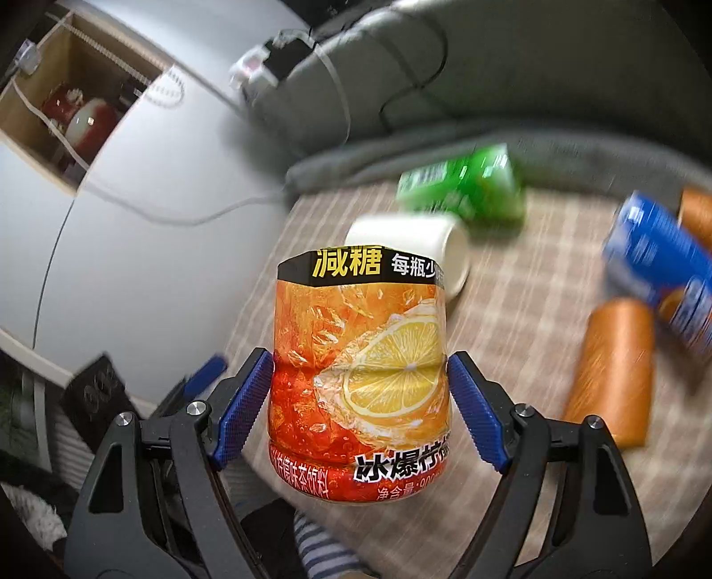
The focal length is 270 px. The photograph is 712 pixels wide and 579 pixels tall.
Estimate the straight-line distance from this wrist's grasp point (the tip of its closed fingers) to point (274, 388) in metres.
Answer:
0.046

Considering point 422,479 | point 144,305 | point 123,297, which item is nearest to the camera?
point 422,479

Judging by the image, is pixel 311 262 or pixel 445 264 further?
pixel 445 264

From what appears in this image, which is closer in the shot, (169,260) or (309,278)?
(309,278)

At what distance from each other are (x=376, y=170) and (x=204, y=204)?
32.1cm

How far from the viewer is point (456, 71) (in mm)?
195

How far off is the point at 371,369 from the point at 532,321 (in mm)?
161

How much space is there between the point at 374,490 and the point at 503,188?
0.707 ft

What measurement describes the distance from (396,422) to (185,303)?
0.493 m

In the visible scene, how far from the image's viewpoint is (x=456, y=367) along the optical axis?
0.324 ft

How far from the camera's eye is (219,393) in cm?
7.9

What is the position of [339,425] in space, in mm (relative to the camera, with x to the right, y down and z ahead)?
(-6, 47, 82)

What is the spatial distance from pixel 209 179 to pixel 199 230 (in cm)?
9.8

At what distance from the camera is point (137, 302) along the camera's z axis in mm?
375

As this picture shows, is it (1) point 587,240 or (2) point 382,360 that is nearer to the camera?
(2) point 382,360

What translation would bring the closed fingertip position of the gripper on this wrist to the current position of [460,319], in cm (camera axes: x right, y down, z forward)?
(8.7, -0.5, 9.2)

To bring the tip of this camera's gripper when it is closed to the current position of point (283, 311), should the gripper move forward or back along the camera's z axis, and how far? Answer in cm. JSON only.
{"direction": "back", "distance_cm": 2.6}

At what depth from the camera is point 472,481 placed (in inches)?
5.84

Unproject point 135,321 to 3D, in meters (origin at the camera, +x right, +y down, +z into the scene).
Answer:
(-0.402, 0.072, 0.375)

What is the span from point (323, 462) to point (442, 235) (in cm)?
16.5

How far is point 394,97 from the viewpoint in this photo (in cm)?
26.9

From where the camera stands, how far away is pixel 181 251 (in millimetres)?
424

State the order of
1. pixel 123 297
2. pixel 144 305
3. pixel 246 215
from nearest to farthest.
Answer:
pixel 123 297, pixel 144 305, pixel 246 215

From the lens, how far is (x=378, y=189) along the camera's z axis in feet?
1.197

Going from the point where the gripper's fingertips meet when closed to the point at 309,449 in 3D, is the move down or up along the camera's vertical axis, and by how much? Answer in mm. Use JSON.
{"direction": "down", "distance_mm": 22}

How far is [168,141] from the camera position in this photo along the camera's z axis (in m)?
0.357

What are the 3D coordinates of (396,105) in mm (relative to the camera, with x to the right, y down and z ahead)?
(48, -213, 280)
